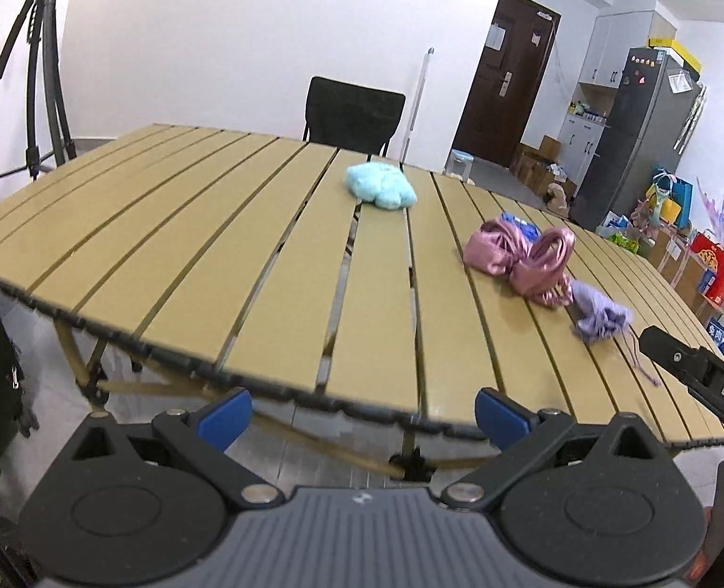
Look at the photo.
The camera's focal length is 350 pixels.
depth from camera for the spot at pixel x=521, y=424
Report lengths in cm. Digits only.

10

whether the spot at pixel x=388, y=472 is farther from the viewer than the spot at pixel x=489, y=79
Yes or no?

no

Which has the larger depth value, the spot at pixel x=478, y=24 or the spot at pixel x=530, y=150?

spot at pixel x=530, y=150

Which is further off, the spot at pixel x=79, y=191 or the spot at pixel x=484, y=15?

spot at pixel x=484, y=15

Please give distance of the spot at pixel x=521, y=424 from the spot at pixel x=530, y=150. Report lengths in cm. Digits only.

440

